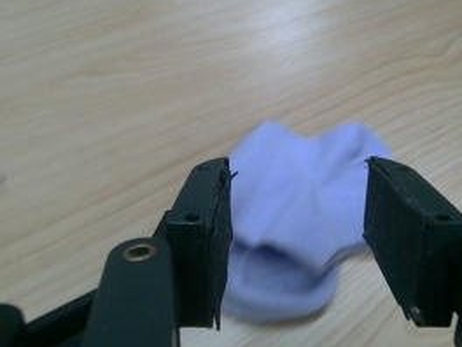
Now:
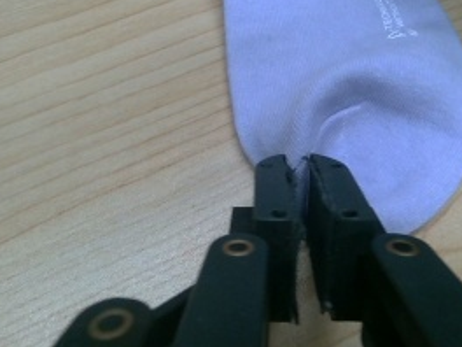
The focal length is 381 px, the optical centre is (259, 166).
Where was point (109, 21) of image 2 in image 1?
[132, 202]
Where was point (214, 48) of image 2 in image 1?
hidden
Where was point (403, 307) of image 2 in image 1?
on the gripper
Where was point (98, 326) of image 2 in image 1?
on the gripper
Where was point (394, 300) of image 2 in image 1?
on the gripper
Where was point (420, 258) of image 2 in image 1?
on the gripper
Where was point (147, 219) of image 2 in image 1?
out of view
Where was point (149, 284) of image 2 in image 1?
out of view
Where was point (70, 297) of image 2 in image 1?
out of view
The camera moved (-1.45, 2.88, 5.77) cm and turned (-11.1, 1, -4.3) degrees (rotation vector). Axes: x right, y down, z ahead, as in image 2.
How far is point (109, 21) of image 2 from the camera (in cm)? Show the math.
Same point in image 1: (132, 202)
Lens distortion: small
With the camera's turn undone = (132, 202) rotated by (11.1, -1, 4.3) degrees = (125, 118)
Parallax in y = 118 − 21 = 97 px
Pixels from centre = 118 − 166 = -48 px
Depth = (focal length × move down − pixels from centre × move ahead) / parallax = (381 × 2.88 − (-48) × 5.77) / 97 = (1097.28 − (-276.96)) / 97 = 1374.24 / 97 = 14.2 cm
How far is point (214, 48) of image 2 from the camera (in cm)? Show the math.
Same point in image 1: hidden, so can't triangulate
Depth ≈ 13.6 cm
